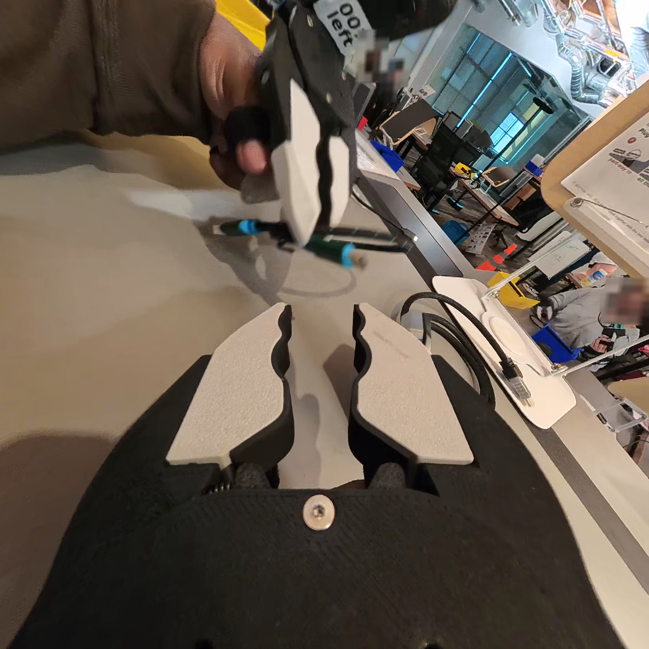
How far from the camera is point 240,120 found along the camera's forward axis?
6.49 inches

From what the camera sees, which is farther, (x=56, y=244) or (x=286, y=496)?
(x=56, y=244)

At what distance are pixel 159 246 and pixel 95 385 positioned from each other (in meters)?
0.113

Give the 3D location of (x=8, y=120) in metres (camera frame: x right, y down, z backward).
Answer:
(-0.189, -0.122, -0.163)

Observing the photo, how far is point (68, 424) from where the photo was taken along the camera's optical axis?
12.4 cm

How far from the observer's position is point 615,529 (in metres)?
0.261

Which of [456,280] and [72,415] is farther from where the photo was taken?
[456,280]

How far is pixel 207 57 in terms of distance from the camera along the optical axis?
0.593 feet

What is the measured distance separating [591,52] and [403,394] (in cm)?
782.8

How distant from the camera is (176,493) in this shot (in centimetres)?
5.6

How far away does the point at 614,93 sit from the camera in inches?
181.56

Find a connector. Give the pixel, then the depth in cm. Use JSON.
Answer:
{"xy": [516, 376], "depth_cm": 30.7}

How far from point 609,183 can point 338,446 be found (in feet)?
1.443

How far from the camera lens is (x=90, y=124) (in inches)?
7.90

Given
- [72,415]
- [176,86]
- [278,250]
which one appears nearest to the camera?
[72,415]

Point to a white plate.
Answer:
[470, 304]

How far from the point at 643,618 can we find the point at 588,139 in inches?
19.32

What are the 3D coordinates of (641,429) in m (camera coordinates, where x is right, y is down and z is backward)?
(1.772, 0.589, -1.524)

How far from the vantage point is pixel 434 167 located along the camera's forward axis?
3.483 meters
